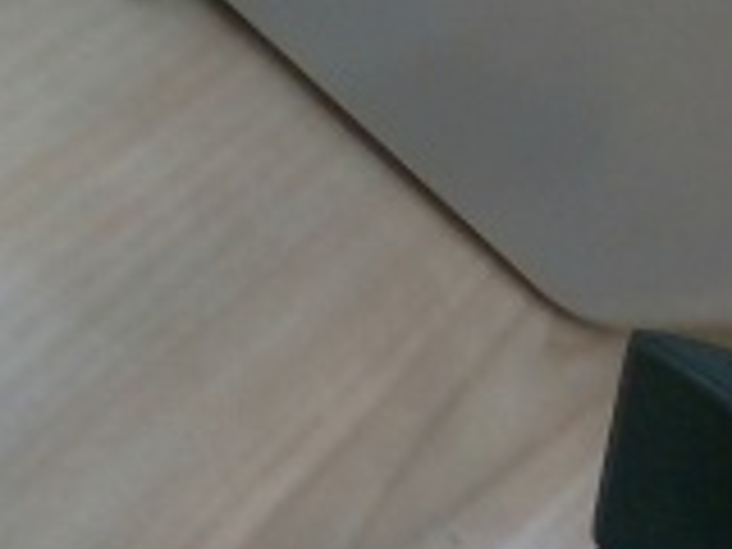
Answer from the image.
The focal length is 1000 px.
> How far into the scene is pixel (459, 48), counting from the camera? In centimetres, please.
14.7 centimetres
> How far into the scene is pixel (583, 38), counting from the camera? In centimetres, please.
13.4 centimetres
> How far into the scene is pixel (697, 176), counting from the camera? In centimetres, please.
13.5 centimetres
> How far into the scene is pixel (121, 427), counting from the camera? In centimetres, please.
13.7 centimetres
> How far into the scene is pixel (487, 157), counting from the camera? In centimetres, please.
15.7 centimetres
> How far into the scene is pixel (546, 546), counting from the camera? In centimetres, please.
14.6 centimetres
